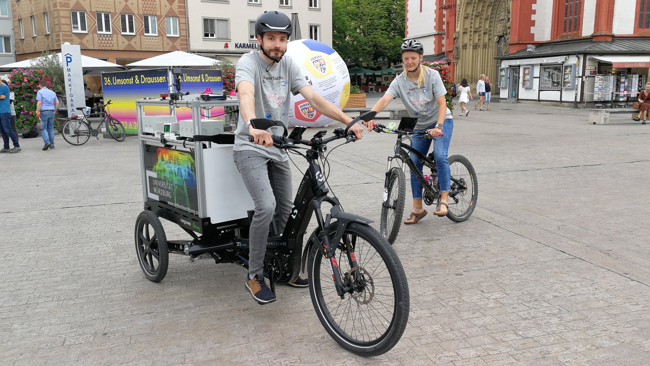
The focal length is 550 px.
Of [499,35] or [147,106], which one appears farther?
[499,35]

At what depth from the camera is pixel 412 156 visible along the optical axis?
5711mm

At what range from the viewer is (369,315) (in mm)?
3080

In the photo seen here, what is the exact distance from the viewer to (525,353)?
10.1 feet

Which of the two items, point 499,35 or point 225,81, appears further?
point 499,35

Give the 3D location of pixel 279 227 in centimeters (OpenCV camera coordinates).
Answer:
(-31, 31, 384)

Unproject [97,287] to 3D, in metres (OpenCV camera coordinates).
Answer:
(-1.74, 0.80, 4.24)

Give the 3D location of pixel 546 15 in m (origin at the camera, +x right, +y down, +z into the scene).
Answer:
(13.35, -10.08, 33.38)

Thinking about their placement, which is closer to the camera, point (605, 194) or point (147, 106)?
point (147, 106)

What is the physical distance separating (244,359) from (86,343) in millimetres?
1005

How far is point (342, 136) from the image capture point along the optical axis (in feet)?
10.3

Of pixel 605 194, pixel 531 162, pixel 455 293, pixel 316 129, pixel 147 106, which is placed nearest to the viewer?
pixel 455 293

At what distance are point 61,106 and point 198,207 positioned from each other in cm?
1899

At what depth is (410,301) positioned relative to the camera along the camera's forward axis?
3.86 meters

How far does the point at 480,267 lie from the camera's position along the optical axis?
453 centimetres

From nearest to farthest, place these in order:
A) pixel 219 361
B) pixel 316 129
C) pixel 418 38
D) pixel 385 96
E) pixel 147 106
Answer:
1. pixel 219 361
2. pixel 147 106
3. pixel 385 96
4. pixel 316 129
5. pixel 418 38

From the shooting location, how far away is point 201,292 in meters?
4.11

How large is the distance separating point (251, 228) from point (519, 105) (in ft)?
99.6

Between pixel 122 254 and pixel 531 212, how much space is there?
4.40m

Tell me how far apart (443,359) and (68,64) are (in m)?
17.8

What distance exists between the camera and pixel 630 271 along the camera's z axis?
14.3ft

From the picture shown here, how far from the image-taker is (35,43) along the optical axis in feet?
133

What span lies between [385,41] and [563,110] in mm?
33826
